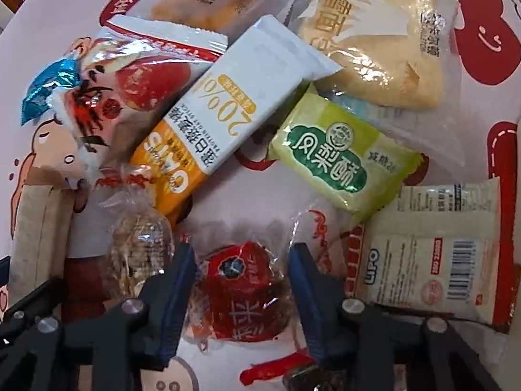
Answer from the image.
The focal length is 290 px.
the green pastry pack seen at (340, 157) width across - 4.0 centimetres
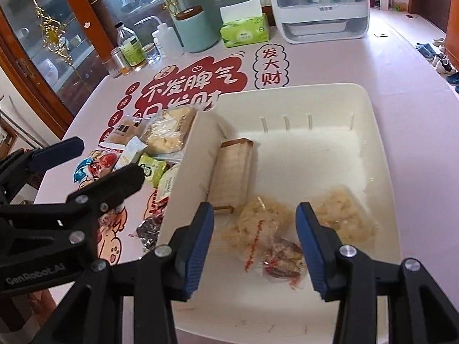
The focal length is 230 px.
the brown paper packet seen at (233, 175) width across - 5.8 centimetres
